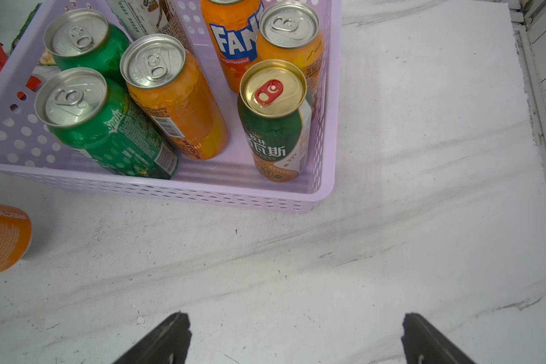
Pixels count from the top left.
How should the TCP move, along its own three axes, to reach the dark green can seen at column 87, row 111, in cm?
left: 16.5 centimeters / up: 6.8 centimeters / forward: 11.9 centimeters
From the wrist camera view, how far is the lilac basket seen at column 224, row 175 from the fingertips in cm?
about 22.2 centimeters
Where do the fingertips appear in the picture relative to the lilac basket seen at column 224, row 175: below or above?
below
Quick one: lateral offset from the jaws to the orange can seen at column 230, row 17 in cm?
left: 6.6 centimeters
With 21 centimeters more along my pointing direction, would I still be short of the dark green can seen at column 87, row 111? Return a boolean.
false
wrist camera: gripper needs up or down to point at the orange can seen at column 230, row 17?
up
